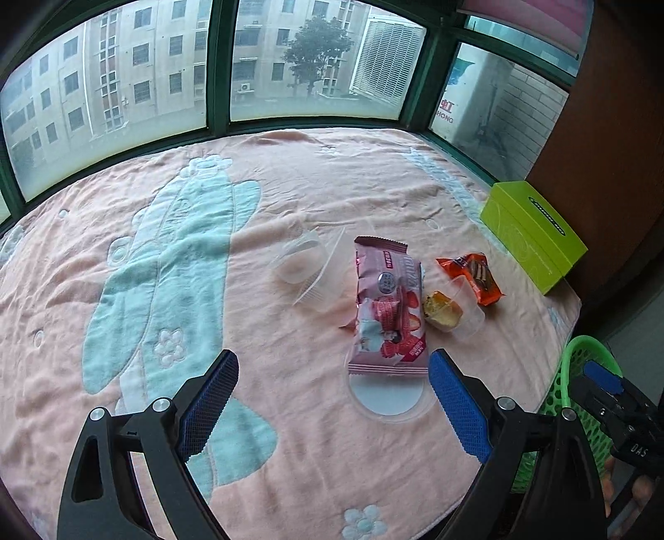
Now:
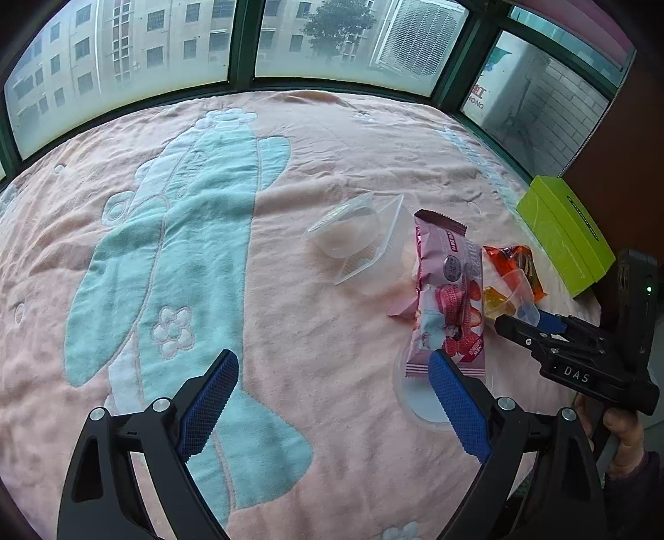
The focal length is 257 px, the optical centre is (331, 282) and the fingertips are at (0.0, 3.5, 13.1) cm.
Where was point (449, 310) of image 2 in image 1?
[385, 318]
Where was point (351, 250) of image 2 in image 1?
[303, 276]
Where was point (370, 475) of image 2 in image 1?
[327, 458]
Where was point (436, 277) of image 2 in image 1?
[372, 292]
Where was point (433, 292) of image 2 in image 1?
[370, 304]
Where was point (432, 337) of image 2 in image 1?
[371, 341]
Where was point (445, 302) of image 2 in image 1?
[381, 311]
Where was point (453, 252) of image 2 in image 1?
[388, 269]
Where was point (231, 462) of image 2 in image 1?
[214, 446]
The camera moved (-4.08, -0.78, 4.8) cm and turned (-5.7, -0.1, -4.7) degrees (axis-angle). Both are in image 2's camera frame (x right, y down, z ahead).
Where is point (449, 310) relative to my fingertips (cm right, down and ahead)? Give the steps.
In image 1: (385, 318)
Lens distortion: too large to triangulate
Estimated depth: about 17.2 cm
Right of the camera: about 8.6 cm
Down from the camera: about 2.0 cm
Offset = (right, down, depth) - fingertips = (8.6, 2.0, 17.2) - (0.0, 3.5, 13.1) = (8.6, -1.5, 4.1) cm
If I closed now, would that point be between the fingertips? no
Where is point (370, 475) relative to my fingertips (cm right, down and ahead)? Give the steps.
In image 1: (327, 458)
Lens distortion: too large to triangulate
Estimated depth: about 13.6 cm
Right of the camera: about 2.7 cm
Down from the camera: about 13.0 cm
Offset = (right, down, depth) - fingertips = (2.7, 13.0, 13.6) - (0.0, 3.5, 13.1) = (2.7, 9.5, 0.5) cm
If I closed now, would that point be between the fingertips? no
